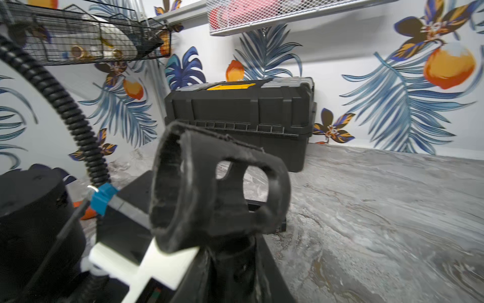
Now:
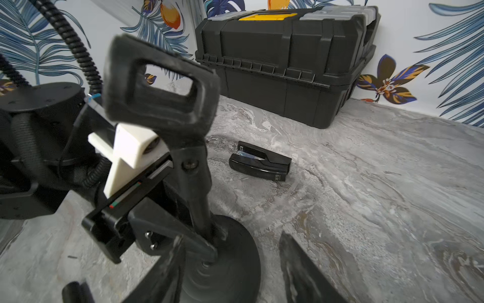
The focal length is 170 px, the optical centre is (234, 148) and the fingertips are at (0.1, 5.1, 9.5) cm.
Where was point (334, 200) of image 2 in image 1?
[337, 239]
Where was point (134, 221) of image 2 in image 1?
out of view
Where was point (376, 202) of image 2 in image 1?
[370, 230]
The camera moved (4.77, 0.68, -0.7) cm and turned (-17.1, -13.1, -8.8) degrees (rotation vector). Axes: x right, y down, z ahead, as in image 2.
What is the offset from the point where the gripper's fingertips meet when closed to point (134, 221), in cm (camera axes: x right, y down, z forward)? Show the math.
Match in image 1: out of view, so can't triangulate
Depth ~ 13.9 cm
Right of the camera ~ -8.2 cm
Down from the camera ~ 5.6 cm
From the fingertips = (right, down, depth) - fingertips = (-8.2, 5.6, 13.9) - (0.1, 5.1, 9.5) = (-8.3, 0.5, 4.4) cm
Between the fingers? no
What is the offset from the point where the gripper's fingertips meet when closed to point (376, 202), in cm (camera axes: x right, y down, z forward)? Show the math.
Match in image 1: (370, 230)
Lens distortion: small, but non-square pixels can throw off triangulation
Depth ~ 24.6 cm
Right of the camera ~ 20.7 cm
Down from the camera ~ 7.3 cm
From the fingertips = (right, down, depth) - fingertips = (20.7, 7.3, 24.6) - (0.1, 5.1, 9.5) = (20.6, 2.2, 15.1) cm
Between the fingers? no
